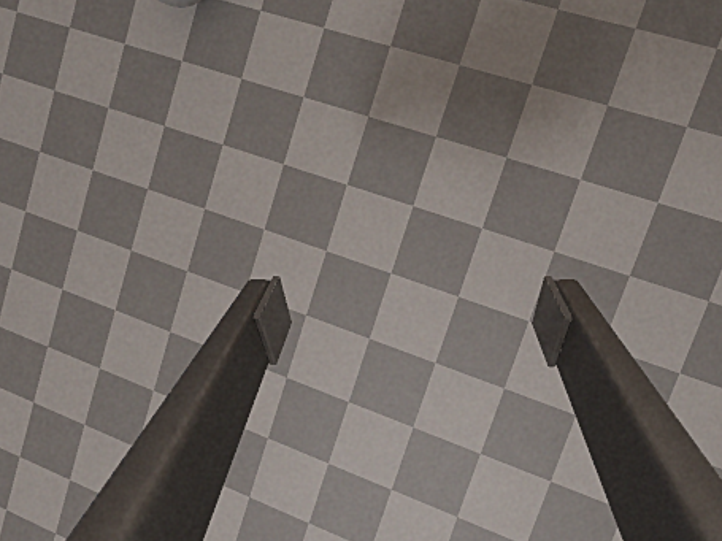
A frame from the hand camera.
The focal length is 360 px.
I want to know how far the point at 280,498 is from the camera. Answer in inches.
9.4 inches

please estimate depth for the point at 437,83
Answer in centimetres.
19.4 centimetres

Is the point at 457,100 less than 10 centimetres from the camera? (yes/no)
no

